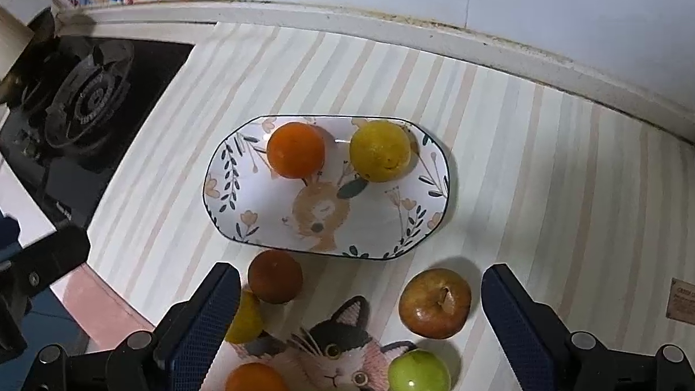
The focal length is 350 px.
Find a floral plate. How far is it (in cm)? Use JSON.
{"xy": [338, 214], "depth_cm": 37.1}
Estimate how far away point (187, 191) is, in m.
0.422
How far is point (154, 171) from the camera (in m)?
0.445
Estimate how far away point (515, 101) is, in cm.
40.6
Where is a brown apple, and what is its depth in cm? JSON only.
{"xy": [436, 298], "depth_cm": 27.8}
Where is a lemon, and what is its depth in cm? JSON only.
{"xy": [379, 147], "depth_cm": 33.4}
